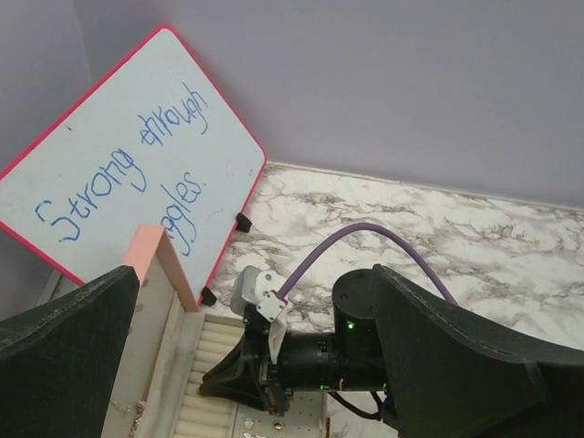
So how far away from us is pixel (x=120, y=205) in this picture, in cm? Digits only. 50.0
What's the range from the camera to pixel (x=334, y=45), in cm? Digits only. 65.2
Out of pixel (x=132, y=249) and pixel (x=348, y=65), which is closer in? pixel (x=132, y=249)
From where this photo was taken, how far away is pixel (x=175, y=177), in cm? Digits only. 58.3
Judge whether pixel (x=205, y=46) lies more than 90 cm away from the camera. No.
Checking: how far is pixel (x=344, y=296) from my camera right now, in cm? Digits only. 33.7
